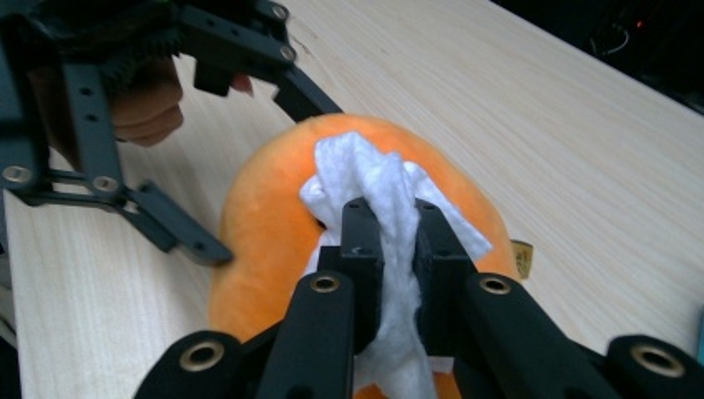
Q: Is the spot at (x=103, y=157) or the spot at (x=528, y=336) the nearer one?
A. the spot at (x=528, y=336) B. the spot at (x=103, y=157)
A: A. the spot at (x=528, y=336)
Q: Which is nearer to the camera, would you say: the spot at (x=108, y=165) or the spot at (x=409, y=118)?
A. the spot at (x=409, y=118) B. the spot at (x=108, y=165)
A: B. the spot at (x=108, y=165)
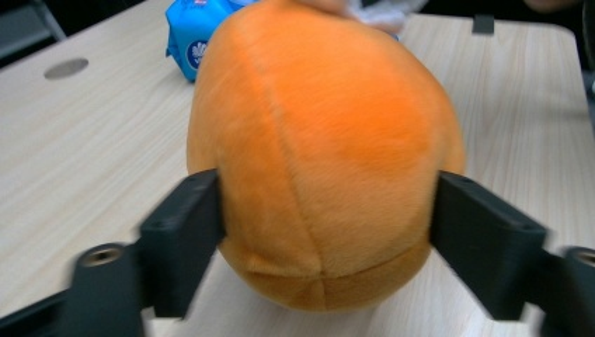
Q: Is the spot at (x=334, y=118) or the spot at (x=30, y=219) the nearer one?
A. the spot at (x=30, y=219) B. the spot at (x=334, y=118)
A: B. the spot at (x=334, y=118)
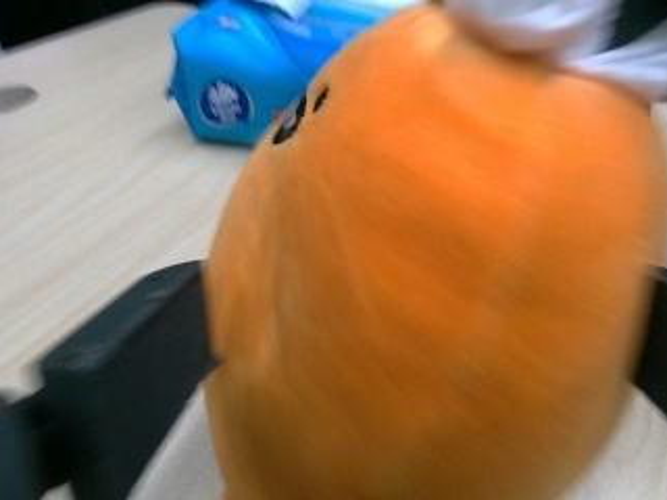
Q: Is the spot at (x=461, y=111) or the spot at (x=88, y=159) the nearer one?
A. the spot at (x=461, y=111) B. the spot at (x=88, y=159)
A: A. the spot at (x=461, y=111)
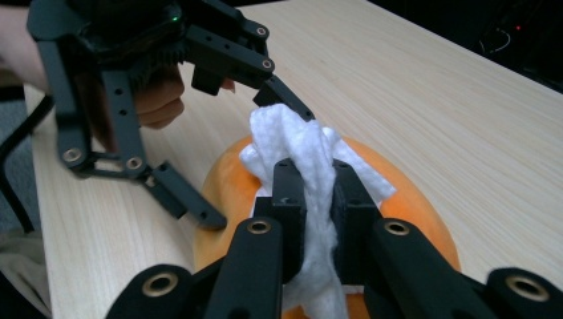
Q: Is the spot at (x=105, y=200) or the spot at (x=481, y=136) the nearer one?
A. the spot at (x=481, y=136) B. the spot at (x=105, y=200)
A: B. the spot at (x=105, y=200)
